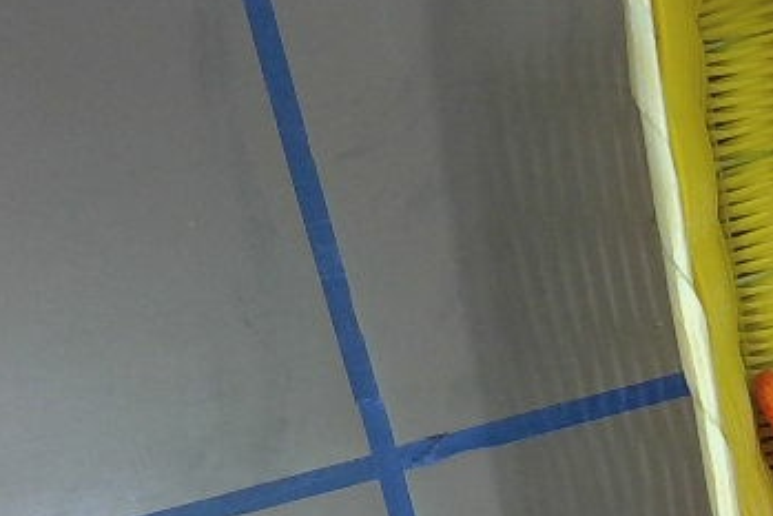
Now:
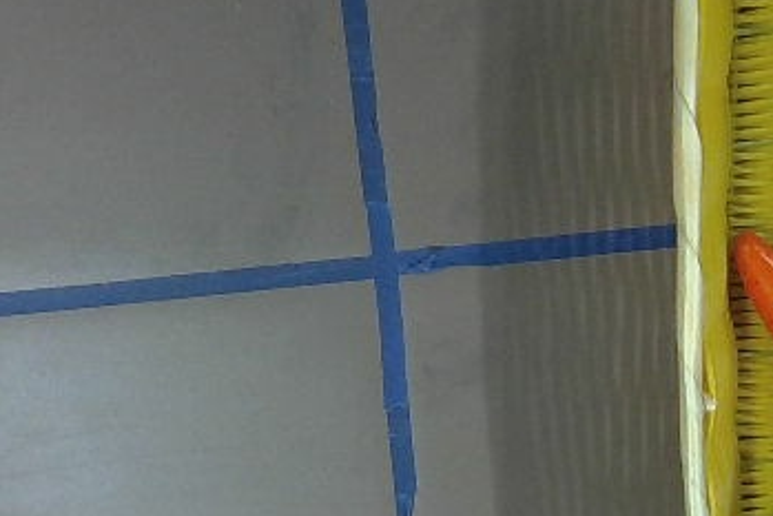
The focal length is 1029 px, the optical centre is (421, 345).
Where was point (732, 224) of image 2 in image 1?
[749, 364]
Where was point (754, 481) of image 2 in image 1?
out of view
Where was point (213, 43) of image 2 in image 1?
[171, 265]
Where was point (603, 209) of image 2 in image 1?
[609, 367]
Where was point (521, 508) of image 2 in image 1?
out of view
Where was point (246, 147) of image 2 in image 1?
[222, 365]
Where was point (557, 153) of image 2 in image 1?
[550, 318]
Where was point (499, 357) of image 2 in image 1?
out of view
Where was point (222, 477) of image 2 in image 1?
out of view
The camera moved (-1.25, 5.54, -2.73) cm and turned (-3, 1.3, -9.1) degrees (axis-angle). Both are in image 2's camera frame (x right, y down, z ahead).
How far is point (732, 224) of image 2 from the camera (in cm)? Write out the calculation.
In image 1: (749, 364)
Lens distortion: small
Corrected for the turn = (749, 364) rotated by (3, -1.3, 9.1) degrees = (720, 360)
Shift in y = 360 - 224 = 136 px
Pixels from centre = 360 - 345 = 15 px
Depth = (focal length · move down - pixels from centre · move ahead) / shift = (1029 · 5.54 - 15 · (-2.73)) / 136 = (5700.66 - (-40.95)) / 136 = 5741.61 / 136 = 42.2 cm
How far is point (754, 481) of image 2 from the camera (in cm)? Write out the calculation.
In image 1: out of view, so can't triangulate
Estimated depth ≈ 44.5 cm
